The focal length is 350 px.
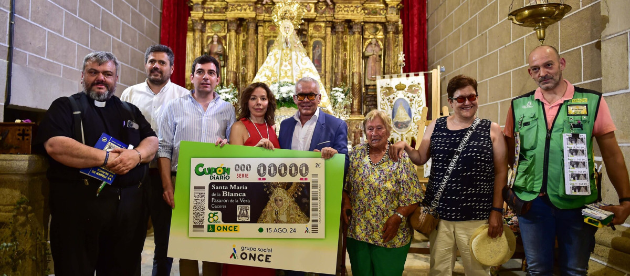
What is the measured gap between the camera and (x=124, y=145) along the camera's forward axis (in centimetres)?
201

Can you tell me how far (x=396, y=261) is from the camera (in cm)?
211

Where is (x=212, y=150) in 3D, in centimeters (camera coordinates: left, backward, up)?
(59, -204, -7)

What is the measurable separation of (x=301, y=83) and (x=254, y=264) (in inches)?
44.4

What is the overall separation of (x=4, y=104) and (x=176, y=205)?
304 cm

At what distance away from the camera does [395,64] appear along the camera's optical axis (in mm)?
7727

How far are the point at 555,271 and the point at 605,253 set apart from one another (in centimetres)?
55

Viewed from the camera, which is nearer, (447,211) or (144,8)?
(447,211)

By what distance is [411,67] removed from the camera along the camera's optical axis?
7.75m

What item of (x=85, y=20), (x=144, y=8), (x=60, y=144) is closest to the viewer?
(x=60, y=144)

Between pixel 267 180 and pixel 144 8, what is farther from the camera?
pixel 144 8

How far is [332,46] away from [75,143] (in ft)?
21.5

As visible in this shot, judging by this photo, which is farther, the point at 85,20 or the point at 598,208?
the point at 85,20

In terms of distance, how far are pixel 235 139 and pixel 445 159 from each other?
129 cm

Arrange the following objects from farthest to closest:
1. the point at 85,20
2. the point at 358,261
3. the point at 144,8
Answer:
the point at 144,8 → the point at 85,20 → the point at 358,261

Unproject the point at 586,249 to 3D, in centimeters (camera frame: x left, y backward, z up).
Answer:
(-148, -192, -61)

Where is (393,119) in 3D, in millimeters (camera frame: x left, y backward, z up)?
(-1403, -6312, 328)

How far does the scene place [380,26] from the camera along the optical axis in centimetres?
787

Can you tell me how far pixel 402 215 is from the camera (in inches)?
80.4

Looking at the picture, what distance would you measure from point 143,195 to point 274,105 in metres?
0.99

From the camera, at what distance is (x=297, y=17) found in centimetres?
727

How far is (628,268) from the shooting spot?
238 centimetres

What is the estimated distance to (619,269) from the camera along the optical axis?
2.46m
